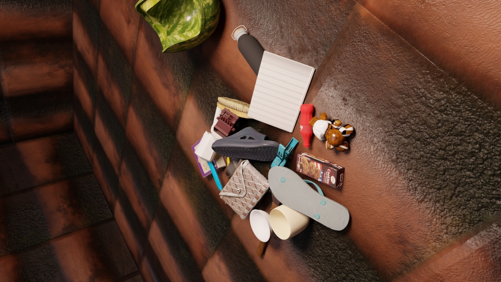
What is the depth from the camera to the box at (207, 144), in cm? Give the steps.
Opposite edges: (213, 134), (199, 157)
Physical span across the view ~ 10.1 cm
Span in pixels = sqrt((213 - 199)**2 + (157 - 134)**2) = 27 px
Focal length ~ 360 px
Depth = focal length * physical span / span in pixels = 360 * 10.1 / 27 = 134.7 cm
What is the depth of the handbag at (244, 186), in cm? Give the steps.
Opposite edges: (258, 171), (229, 206)
Physical span across the view ~ 15.4 cm
Span in pixels = sqrt((258 - 229)**2 + (206 - 171)**2) = 45 px
Depth = focal length * physical span / span in pixels = 360 * 15.4 / 45 = 123.2 cm
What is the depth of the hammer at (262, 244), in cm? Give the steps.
Opposite edges: (276, 198), (260, 257)
Physical span across the view ~ 21.1 cm
Span in pixels = sqrt((276 - 260)**2 + (257 - 198)**2) = 61 px
Depth = focal length * physical span / span in pixels = 360 * 21.1 / 61 = 124.5 cm
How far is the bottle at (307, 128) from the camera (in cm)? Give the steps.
Opposite edges: (307, 103), (306, 147)
Physical span across the view ~ 12.0 cm
Span in pixels = sqrt((307 - 306)**2 + (147 - 103)**2) = 44 px
Depth = focal length * physical span / span in pixels = 360 * 12.0 / 44 = 98.2 cm
